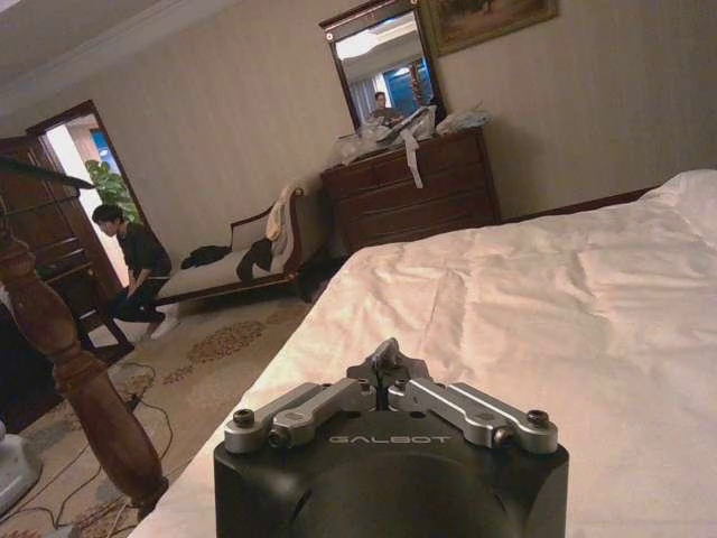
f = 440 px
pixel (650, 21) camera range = 2.82 meters
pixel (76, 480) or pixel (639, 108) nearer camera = pixel (76, 480)
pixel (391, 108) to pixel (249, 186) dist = 1.49 meters
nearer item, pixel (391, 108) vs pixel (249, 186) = pixel (391, 108)
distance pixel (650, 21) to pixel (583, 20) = 0.40 meters
